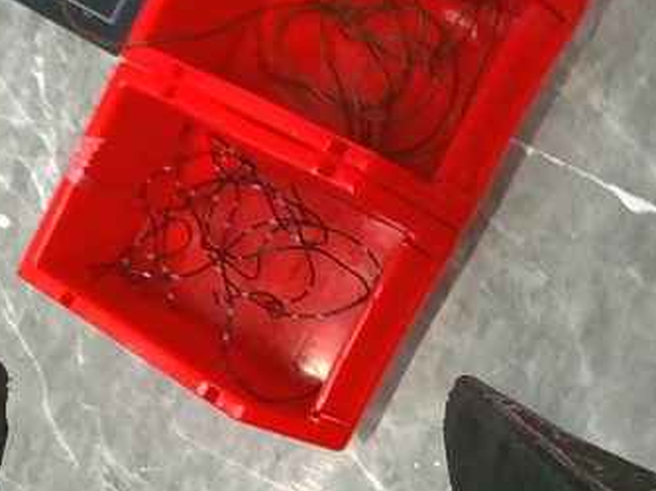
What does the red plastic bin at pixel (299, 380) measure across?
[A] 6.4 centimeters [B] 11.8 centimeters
B
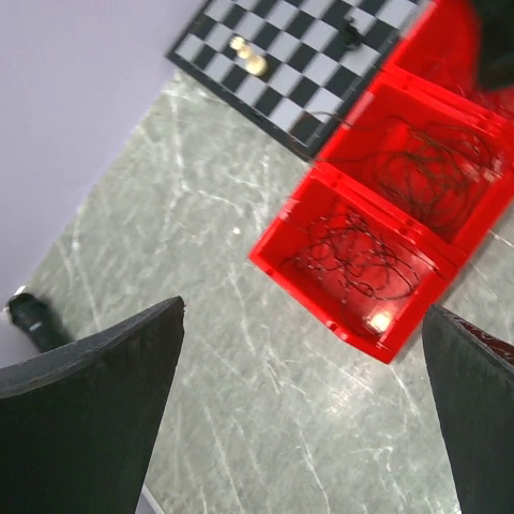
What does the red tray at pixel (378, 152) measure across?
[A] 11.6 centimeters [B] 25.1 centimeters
A
